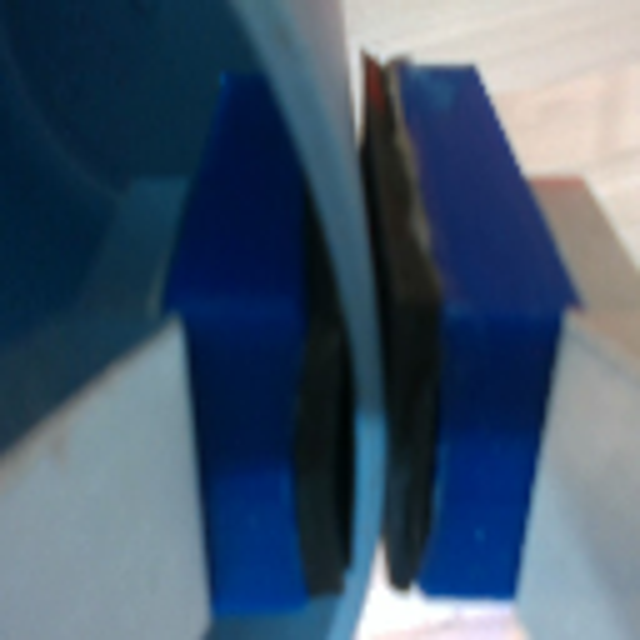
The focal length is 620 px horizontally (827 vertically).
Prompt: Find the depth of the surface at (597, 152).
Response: 36.5 cm

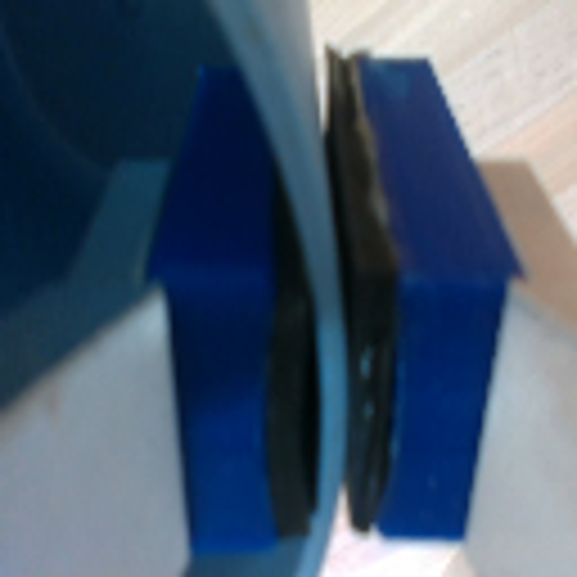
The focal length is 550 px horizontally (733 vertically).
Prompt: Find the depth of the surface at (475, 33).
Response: 25.6 cm

